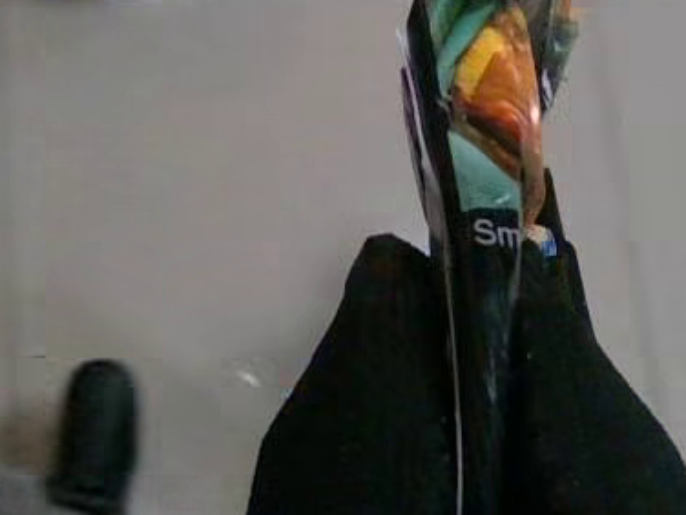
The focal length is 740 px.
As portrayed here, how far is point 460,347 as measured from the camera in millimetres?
72

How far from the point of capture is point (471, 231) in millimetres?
77

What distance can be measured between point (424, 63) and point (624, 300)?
59.0 cm

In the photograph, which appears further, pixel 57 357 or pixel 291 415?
pixel 57 357

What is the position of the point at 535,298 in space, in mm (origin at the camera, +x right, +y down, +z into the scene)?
(20, 4, 76)

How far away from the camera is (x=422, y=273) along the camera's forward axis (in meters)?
0.082

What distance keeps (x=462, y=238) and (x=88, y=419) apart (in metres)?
0.594

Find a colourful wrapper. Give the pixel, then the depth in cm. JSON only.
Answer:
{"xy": [493, 77], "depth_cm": 8.8}

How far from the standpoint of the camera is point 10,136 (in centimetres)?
73.2

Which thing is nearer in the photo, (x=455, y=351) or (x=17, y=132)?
(x=455, y=351)

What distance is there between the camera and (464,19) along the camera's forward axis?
0.091 m

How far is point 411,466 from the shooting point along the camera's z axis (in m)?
0.063

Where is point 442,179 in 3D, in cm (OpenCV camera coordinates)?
(1.1, -0.9, 8.2)

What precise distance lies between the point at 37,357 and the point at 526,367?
26.27 inches

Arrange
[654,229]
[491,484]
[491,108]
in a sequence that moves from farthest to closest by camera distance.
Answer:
1. [654,229]
2. [491,108]
3. [491,484]

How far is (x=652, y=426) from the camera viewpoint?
2.64 inches

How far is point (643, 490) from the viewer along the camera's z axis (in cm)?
6.1
